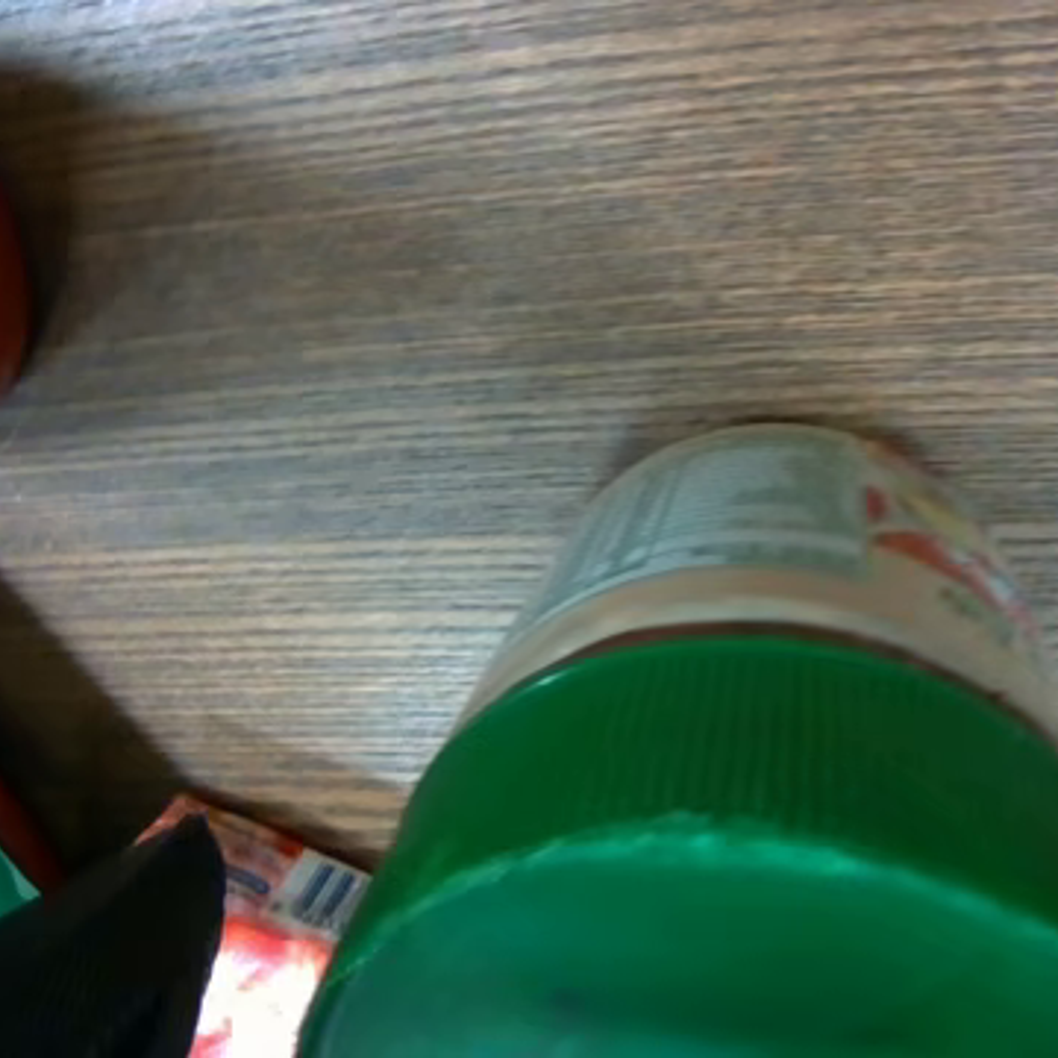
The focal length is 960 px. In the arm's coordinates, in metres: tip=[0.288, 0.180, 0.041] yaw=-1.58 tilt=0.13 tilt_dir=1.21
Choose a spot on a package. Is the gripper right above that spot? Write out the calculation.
Package: at (298, 891)
Where the gripper would land: (715, 626)
Gap right in the picture ≈ -0.069 m
Gap up in the picture ≈ -0.050 m
Picture right, in the arm's axes = (cos(yaw), sin(yaw)) = (cos(-1.58), sin(-1.58)) = (-0.009, -1.000)
Picture up, in the arm's axes = (-sin(yaw), cos(yaw)) = (1.000, -0.009)
Move = gap right * picture right + gap up * picture up = -0.069 * (-0.009, -1.000) + (-0.050) * (1.000, -0.009) = (-0.049, 0.069) m
Target = tip + move = (0.288, 0.180) + (-0.049, 0.069) = (0.239, 0.249) m
Distance to move = sqrt((-0.049)^2 + 0.069^2) = 0.085 m
Lined up (within 0.02 m)? 0.085 >= 0.02, so no
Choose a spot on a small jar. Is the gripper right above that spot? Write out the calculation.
Small jar: at (759, 847)
Where the gripper would land: (715, 626)
Gap right in the picture ≈ 0.009 m
Gap up in the picture ≈ 0.028 m (measured parallel to the ground, though from here the point appears below the landing spot)
Picture right, in the arm's axes = (cos(yaw), sin(yaw)) = (cos(-1.58), sin(-1.58)) = (-0.009, -1.000)
Picture up, in the arm's axes = (-sin(yaw), cos(yaw)) = (1.000, -0.009)
Move = gap right * picture right + gap up * picture up = 0.009 * (-0.009, -1.000) + 0.028 * (1.000, -0.009) = (0.028, -0.009) m
Target = tip + move = (0.288, 0.180) + (0.028, -0.009) = (0.316, 0.171) m
Distance to move = sqrt(0.028^2 + (-0.009)^2) = 0.029 m
Lined up (within 0.02 m)? 0.029 >= 0.02, so no
